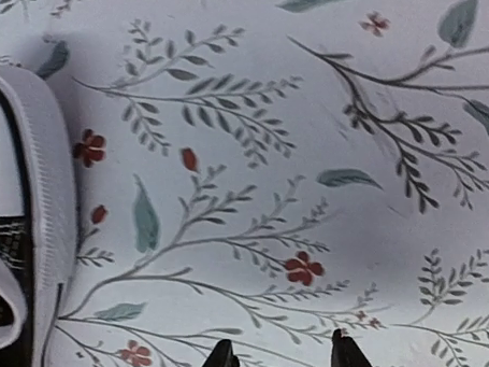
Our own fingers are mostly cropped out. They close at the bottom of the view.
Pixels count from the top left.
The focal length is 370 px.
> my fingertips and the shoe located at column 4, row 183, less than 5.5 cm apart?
no
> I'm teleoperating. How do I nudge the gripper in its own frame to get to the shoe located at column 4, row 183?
left: 10.7 cm, up: 3.2 cm, forward: 3.9 cm
